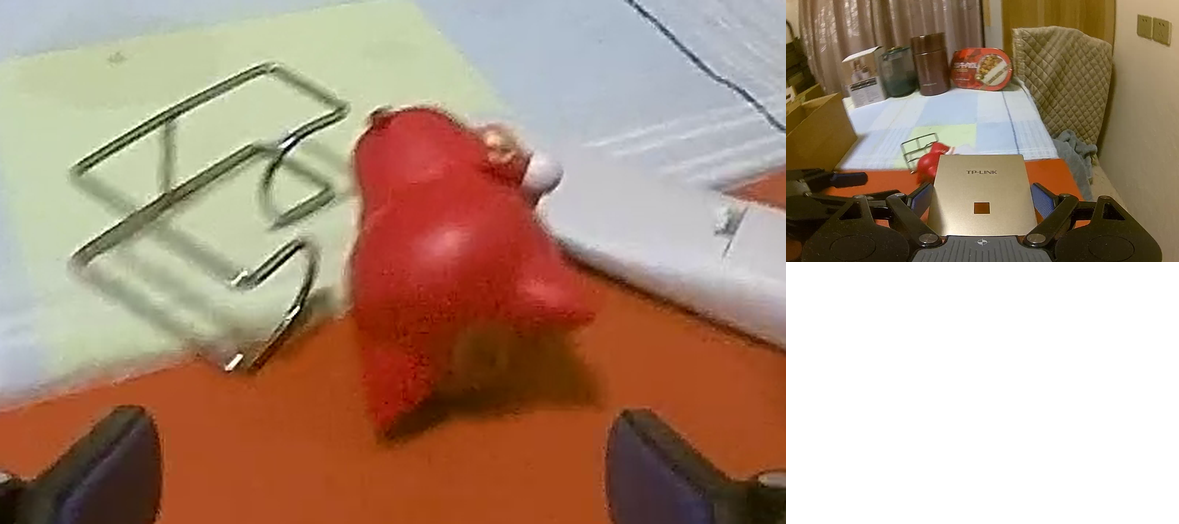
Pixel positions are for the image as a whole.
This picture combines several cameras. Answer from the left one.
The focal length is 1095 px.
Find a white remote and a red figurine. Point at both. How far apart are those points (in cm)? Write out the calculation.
White remote: pixel (770, 274), depth ≈ 25.1 cm
Red figurine: pixel (448, 259), depth ≈ 21.7 cm
Difference across the image ≈ 8.0 cm
Depth difference = 25.1 − 21.7 = 3.4 cm
Distance = √(difference across the image² + depth difference²) = √(8.0² + 3.4²) = 8.7 cm
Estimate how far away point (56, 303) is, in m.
0.246
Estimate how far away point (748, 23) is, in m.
0.380
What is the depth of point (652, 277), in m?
0.260
